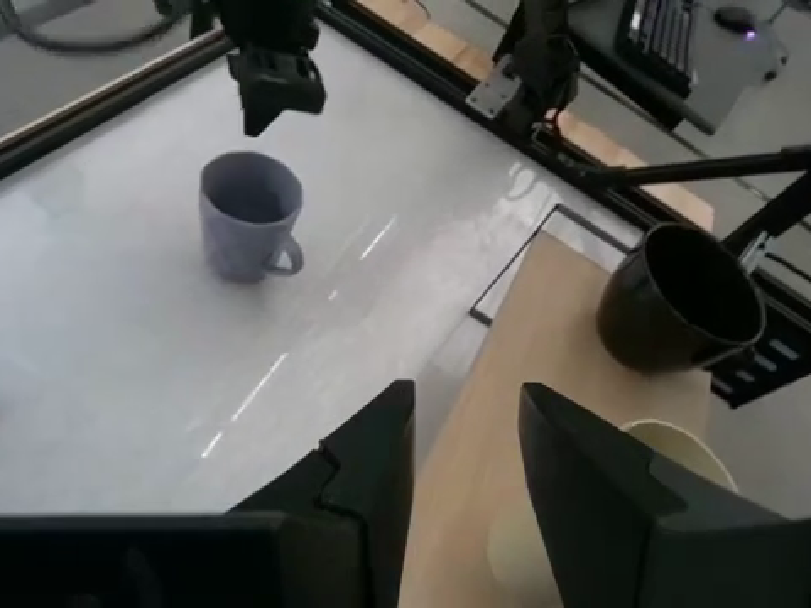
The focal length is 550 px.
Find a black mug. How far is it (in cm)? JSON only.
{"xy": [680, 318], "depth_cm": 39.0}
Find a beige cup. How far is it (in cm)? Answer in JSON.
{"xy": [519, 563], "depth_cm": 32.5}
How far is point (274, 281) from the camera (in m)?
0.56
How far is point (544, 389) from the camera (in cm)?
10.2
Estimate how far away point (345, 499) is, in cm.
6.1
